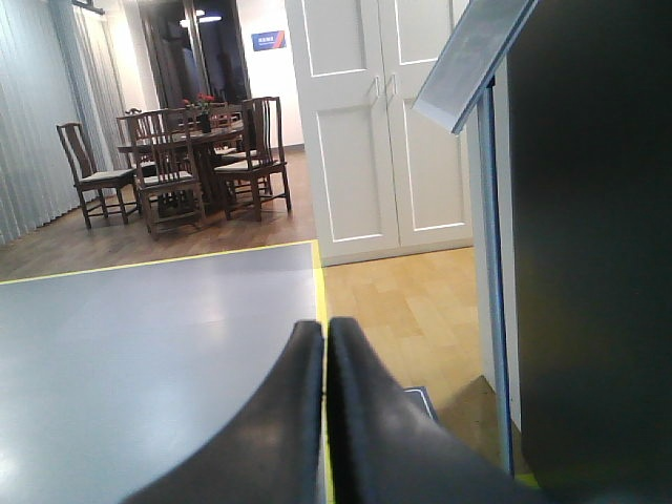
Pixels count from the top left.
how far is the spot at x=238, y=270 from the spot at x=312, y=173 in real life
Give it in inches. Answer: Around 25 in.
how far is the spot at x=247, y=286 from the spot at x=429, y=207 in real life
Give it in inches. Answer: Around 41 in.
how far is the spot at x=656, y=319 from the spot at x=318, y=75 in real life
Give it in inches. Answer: Around 81 in.
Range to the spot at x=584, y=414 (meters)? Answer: 0.96 m from the camera.
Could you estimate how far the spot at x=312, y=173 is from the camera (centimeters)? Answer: The spot at x=312, y=173 sits about 265 cm away.
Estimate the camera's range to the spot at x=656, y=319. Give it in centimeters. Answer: About 70 cm from the camera.
